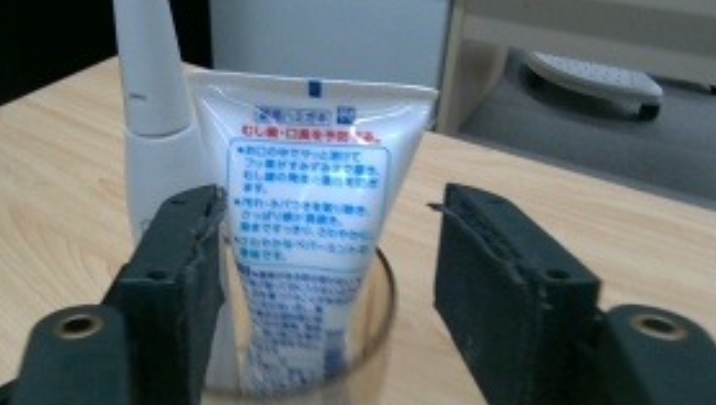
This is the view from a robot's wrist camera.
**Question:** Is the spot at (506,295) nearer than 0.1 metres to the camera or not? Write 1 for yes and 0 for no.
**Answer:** 1

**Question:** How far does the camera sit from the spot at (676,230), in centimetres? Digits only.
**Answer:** 35.3

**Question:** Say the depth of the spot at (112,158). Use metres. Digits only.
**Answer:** 0.383

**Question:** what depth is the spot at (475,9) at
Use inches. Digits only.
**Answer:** 50.6

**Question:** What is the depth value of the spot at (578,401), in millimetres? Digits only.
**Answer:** 77

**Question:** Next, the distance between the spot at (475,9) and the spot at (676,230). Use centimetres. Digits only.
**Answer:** 103.6

